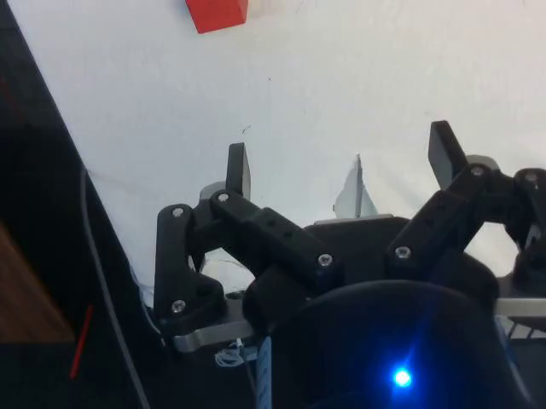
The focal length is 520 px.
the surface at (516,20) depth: 22 in
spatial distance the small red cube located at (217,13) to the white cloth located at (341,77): 7 in
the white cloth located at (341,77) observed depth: 24 in
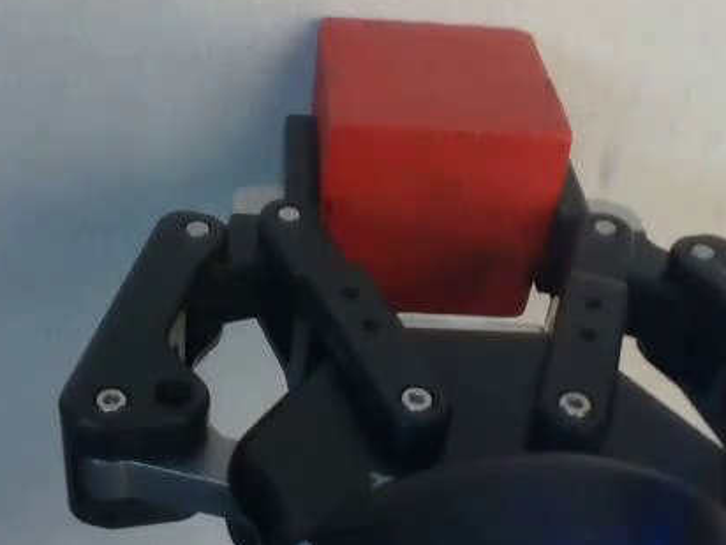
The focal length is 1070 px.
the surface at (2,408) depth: 13 in
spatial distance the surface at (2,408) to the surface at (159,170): 4 in
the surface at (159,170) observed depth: 11 in
